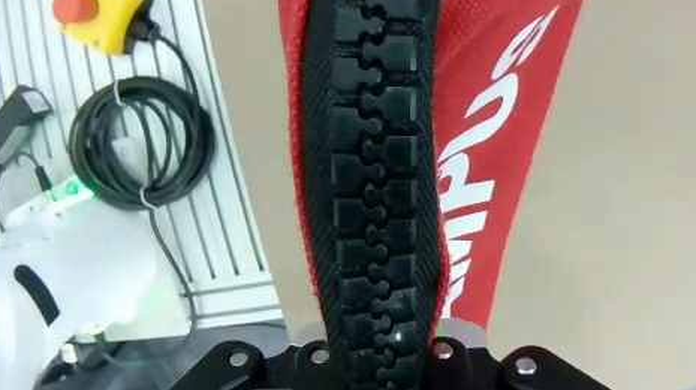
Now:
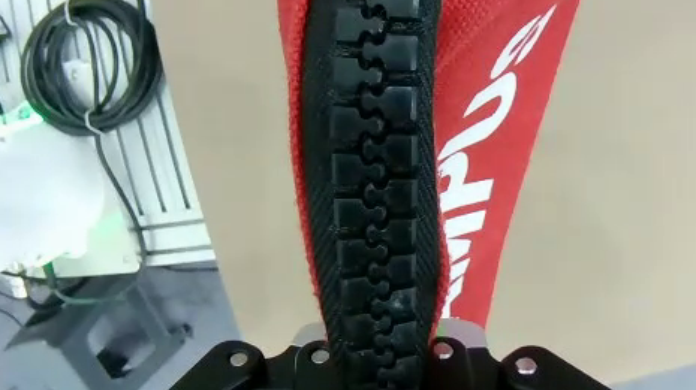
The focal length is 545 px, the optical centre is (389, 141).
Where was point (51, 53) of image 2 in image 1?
[100, 130]
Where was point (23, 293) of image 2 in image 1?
[72, 357]
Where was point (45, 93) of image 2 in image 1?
[95, 169]
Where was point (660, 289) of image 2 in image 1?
[668, 323]
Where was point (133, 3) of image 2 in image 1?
[182, 86]
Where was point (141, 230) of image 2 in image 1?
[191, 296]
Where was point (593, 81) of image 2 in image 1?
[609, 157]
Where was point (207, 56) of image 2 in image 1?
[278, 145]
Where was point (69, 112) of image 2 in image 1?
[121, 188]
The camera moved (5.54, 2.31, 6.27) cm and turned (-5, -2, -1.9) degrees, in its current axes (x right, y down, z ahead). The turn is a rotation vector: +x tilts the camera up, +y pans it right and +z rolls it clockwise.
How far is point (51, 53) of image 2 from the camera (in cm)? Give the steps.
Match in image 1: (100, 130)
Lens distortion: too large to triangulate
Estimated depth ≈ 49.1 cm
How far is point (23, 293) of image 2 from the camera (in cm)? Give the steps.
Match in image 1: (72, 357)
Lens distortion: too large to triangulate
Estimated depth ≈ 51.5 cm
